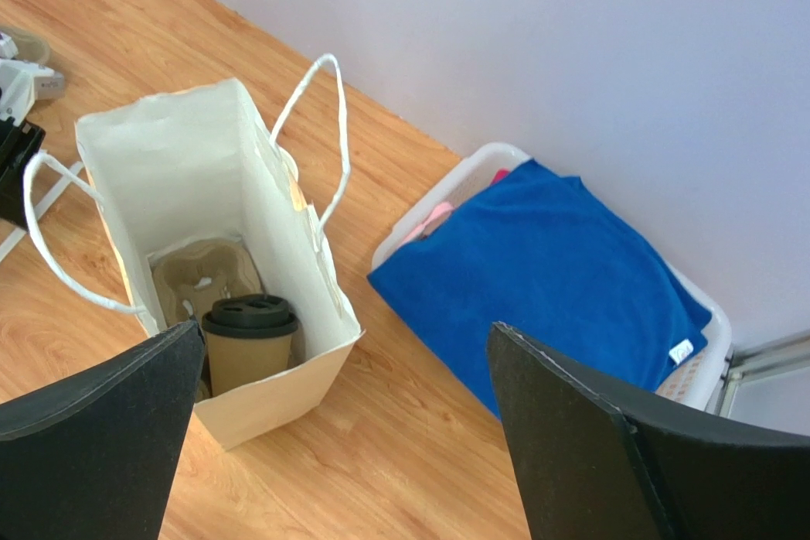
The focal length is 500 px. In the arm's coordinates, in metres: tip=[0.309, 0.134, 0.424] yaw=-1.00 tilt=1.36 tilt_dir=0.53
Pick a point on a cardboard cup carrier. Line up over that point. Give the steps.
Cardboard cup carrier: pixel (195, 272)
Where the gripper would land: (277, 474)
Gap right in the image ≈ -0.106 m
Gap up in the image ≈ 0.208 m
Image right, in the arm's axes = (cos(yaw), sin(yaw)) = (cos(-1.00), sin(-1.00)) = (0.540, -0.841)
Image up, in the arm's axes = (-sin(yaw), cos(yaw)) = (0.841, 0.540)
Move = gap right × image right + gap up × image up = -0.106 × (0.540, -0.841) + 0.208 × (0.841, 0.540) = (0.118, 0.201) m
New position = tip + move = (0.309, 0.134) + (0.118, 0.201) = (0.427, 0.335) m
Distance to move = √(0.118² + 0.201²) = 0.233 m
Lined up to begin with (within 0.02 m)? 0.233 ≥ 0.02, so no
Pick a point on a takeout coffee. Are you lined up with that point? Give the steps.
Takeout coffee: pixel (250, 342)
Where the gripper would land: (277, 474)
Gap right in the image ≈ -0.036 m
Gap up in the image ≈ 0.096 m
Image right, in the arm's axes = (cos(yaw), sin(yaw)) = (cos(-1.00), sin(-1.00)) = (0.540, -0.841)
Image up, in the arm's axes = (-sin(yaw), cos(yaw)) = (0.841, 0.540)
Move = gap right × image right + gap up × image up = -0.036 × (0.540, -0.841) + 0.096 × (0.841, 0.540) = (0.061, 0.082) m
New position = tip + move = (0.309, 0.134) + (0.061, 0.082) = (0.370, 0.216) m
Distance to move = √(0.061² + 0.082²) = 0.102 m
Lined up (within 0.02 m)? 0.102 ≥ 0.02, so no
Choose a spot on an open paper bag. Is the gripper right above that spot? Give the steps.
Open paper bag: pixel (207, 163)
Where the gripper would land: (277, 474)
Gap right in the image ≈ -0.085 m
Gap up in the image ≈ 0.232 m
Image right, in the arm's axes = (cos(yaw), sin(yaw)) = (cos(-1.00), sin(-1.00)) = (0.540, -0.841)
Image up, in the arm's axes = (-sin(yaw), cos(yaw)) = (0.841, 0.540)
Move = gap right × image right + gap up × image up = -0.085 × (0.540, -0.841) + 0.232 × (0.841, 0.540) = (0.149, 0.197) m
New position = tip + move = (0.309, 0.134) + (0.149, 0.197) = (0.458, 0.331) m
Distance to move = √(0.149² + 0.197²) = 0.247 m
Lined up (within 0.02 m)? 0.247 ≥ 0.02, so no
